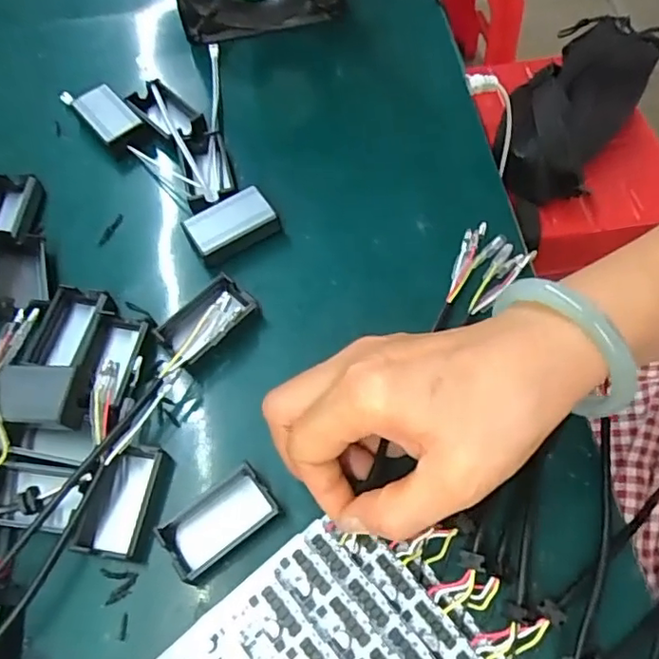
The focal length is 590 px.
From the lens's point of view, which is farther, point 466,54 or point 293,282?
point 466,54

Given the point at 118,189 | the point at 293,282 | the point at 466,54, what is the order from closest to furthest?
the point at 293,282, the point at 118,189, the point at 466,54

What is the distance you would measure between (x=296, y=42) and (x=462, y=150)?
6.19 inches

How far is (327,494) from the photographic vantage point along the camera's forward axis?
24.8 centimetres

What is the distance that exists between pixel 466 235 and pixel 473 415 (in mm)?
156

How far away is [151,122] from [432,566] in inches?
12.40

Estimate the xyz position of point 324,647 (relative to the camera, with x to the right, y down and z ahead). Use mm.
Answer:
(-2, 123, 227)

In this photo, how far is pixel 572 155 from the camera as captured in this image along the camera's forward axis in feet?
1.996

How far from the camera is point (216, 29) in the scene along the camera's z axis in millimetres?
425

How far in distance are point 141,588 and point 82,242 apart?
0.672 ft

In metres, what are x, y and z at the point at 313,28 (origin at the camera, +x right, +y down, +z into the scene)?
(-0.012, -0.226, 0.439)

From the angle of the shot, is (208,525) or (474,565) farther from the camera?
(208,525)

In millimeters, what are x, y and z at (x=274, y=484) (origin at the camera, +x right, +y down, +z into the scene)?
(-27, 77, 292)

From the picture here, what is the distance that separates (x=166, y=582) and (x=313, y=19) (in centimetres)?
38.9

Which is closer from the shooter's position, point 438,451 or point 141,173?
point 438,451

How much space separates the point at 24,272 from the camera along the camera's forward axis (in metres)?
0.346

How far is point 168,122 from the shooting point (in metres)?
0.390

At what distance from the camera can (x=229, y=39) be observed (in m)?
0.430

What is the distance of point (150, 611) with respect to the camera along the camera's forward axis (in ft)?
0.864

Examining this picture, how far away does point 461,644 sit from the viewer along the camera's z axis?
0.792 ft

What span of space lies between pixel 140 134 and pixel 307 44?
0.152 metres

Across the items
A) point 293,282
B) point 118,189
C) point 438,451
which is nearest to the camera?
point 438,451

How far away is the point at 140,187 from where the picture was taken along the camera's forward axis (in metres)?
0.377
